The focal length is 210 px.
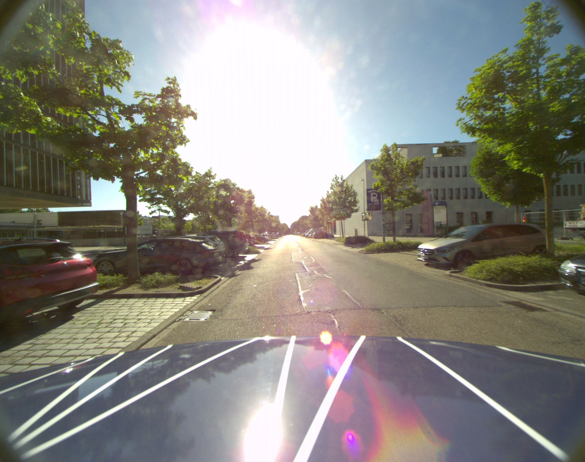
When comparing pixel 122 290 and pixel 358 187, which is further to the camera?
pixel 358 187

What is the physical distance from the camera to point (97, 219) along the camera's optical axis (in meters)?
52.6

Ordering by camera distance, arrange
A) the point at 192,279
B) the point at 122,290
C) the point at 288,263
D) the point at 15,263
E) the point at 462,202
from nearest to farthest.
the point at 15,263 < the point at 122,290 < the point at 192,279 < the point at 288,263 < the point at 462,202

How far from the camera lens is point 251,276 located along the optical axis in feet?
27.0

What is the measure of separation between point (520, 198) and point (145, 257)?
17.6 meters

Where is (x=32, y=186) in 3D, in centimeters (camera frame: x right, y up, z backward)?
(-2219, 400, -1743)

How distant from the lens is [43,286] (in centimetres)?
354

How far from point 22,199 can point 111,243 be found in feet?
25.8

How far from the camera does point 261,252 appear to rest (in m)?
16.9

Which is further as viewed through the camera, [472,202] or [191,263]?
[472,202]

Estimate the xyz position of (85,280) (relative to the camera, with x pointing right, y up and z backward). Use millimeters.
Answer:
(-4194, -960, -4132)

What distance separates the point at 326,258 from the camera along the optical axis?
12.2 metres

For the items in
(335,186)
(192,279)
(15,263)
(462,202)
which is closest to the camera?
(15,263)

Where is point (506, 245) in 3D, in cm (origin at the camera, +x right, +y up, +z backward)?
(760, -43, -733)

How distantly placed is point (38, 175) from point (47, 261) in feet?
74.8

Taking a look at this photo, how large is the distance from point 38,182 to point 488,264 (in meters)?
30.9

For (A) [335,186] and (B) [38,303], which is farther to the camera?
(A) [335,186]

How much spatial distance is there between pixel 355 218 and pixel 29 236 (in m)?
69.7

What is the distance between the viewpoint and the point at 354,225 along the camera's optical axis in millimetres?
49701

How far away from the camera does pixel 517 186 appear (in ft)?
33.5

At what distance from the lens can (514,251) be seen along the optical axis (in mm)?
7347

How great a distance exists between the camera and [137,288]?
6085mm

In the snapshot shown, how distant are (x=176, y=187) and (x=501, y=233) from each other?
1153 cm
